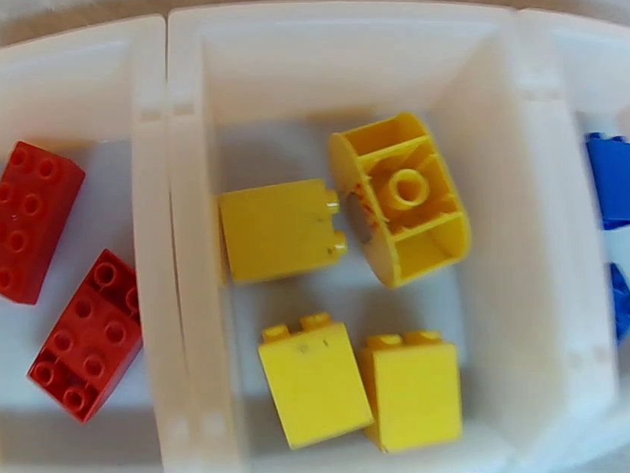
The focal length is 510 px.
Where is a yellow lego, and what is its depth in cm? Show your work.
Pixel: (388, 166)
Edge pixels: (368, 124), (430, 270)
Apparent size = sqrt((430 - 368)^2 + (270 - 124)^2) = 159 px
True size: about 6.1 cm
Distance = focal length * true size / apparent size = 510 * 6.1 / 159 = 19.6 cm
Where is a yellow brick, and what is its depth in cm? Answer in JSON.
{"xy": [411, 375], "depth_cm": 17.7}
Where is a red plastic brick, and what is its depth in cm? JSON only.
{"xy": [36, 190], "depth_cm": 18.7}
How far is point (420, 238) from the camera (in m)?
0.186
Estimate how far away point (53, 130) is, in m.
0.189
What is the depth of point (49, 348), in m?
0.178
